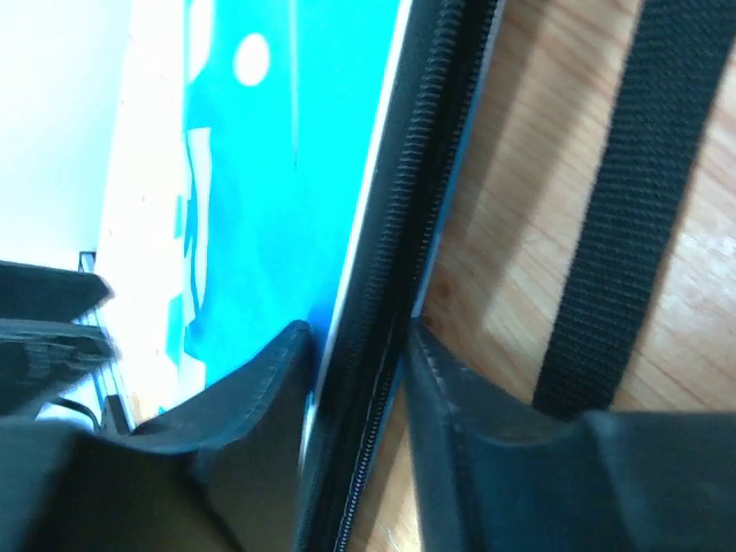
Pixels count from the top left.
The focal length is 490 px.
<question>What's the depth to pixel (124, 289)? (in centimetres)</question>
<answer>approx. 42.0 centimetres</answer>
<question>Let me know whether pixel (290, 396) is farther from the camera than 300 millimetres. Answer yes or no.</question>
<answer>no</answer>
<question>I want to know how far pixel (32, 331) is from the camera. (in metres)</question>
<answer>approx. 0.142 metres</answer>
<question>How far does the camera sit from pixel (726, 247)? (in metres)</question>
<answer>approx. 0.092 metres</answer>
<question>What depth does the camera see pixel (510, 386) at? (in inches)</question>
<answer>approx. 5.0 inches</answer>
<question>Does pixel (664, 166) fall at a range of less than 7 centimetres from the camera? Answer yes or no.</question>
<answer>no</answer>
